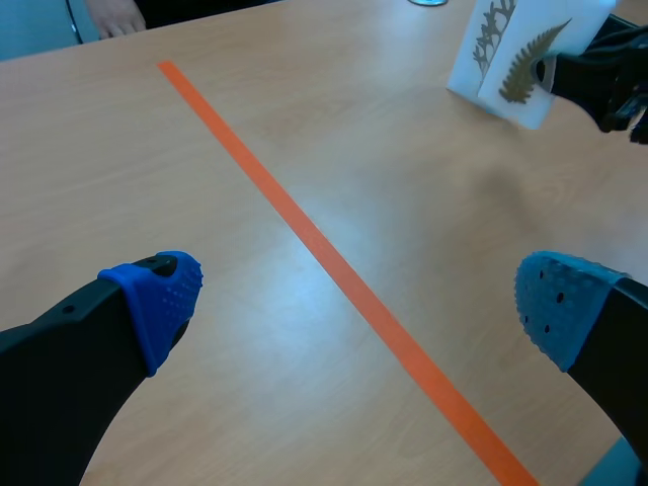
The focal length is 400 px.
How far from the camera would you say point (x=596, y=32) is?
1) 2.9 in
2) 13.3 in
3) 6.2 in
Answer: 2)
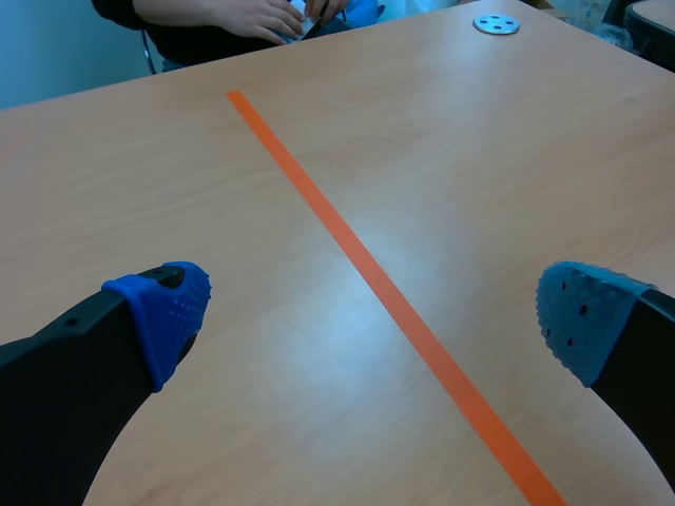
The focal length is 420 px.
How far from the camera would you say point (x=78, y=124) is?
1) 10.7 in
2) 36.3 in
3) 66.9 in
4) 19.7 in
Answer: 4)
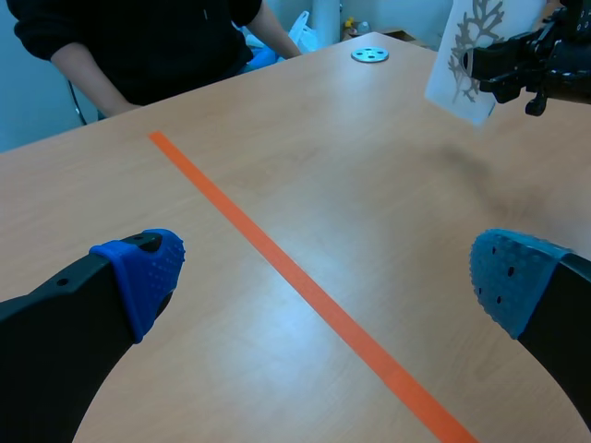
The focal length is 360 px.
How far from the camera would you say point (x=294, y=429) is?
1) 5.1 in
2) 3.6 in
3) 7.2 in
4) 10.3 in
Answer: 4)
